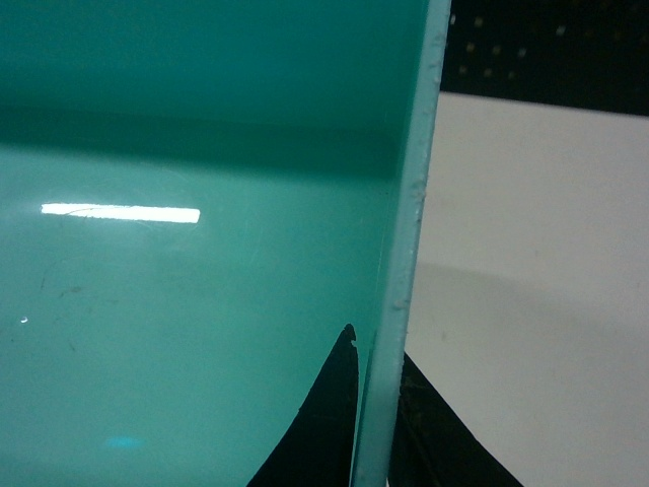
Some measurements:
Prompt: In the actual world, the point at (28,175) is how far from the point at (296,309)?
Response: roughly 5.6 inches

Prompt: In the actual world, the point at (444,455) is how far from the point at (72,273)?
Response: roughly 6.8 inches

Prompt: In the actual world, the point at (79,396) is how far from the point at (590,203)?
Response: roughly 12.7 inches

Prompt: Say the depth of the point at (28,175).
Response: roughly 7.4 inches

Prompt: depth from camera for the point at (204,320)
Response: roughly 6.6 inches

